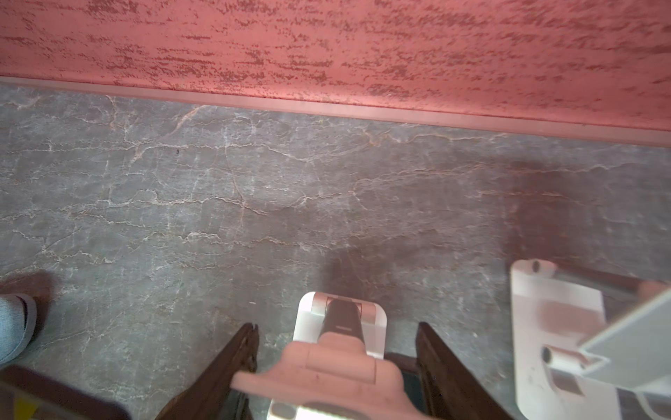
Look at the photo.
1. i need the depth for pixel <568, 28>
A: 0.192 m
B: 0.286 m
A: 0.192 m
2. Looking from the camera, how much further away is pixel <469, 145> than pixel <422, 271>?
A: 0.060 m
B: 0.026 m
C: 0.017 m
D: 0.040 m
D: 0.040 m
3. Please compute the straight-line distance between pixel <469, 145> and pixel <214, 45>.
A: 0.143 m
B: 1.437 m
C: 0.666 m
D: 0.309 m
D: 0.309 m
4. Does pixel <543, 175> lie farther from the camera than pixel <214, 45>?
A: No
B: Yes
A: No
5. Is pixel <446, 75> more distant from the camera than 0.57 m?
A: Yes
B: No
B: No
6. What's the range from the camera to pixel <397, 96>?
A: 0.079 m
B: 0.291 m
C: 0.122 m
D: 0.189 m
B: 0.291 m
